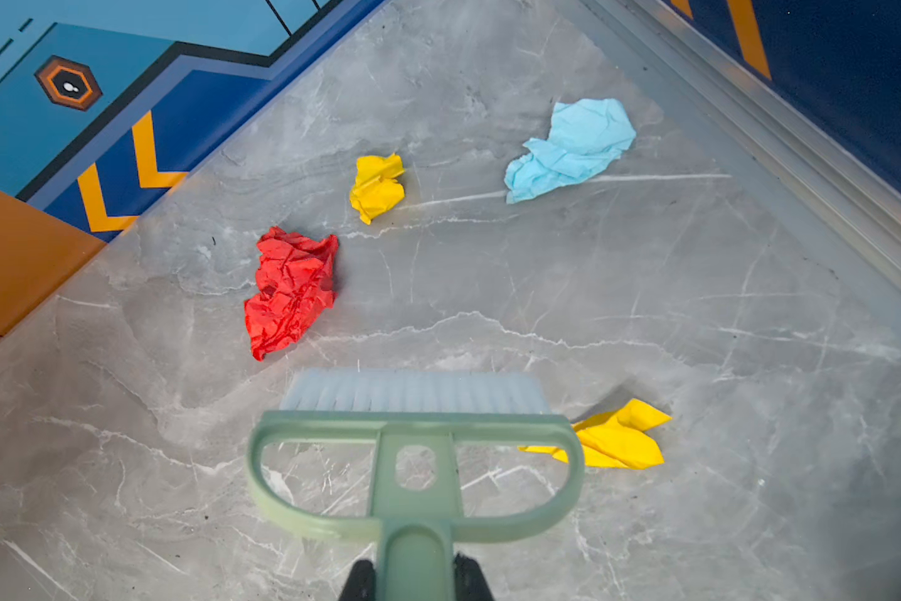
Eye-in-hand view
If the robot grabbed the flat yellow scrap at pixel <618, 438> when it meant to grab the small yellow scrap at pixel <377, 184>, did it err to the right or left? right
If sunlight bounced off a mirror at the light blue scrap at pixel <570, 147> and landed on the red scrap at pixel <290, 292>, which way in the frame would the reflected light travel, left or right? left
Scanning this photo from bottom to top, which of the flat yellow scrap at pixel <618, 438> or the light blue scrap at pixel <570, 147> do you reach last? the light blue scrap
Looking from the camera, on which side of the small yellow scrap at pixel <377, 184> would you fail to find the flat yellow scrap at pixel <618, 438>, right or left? left
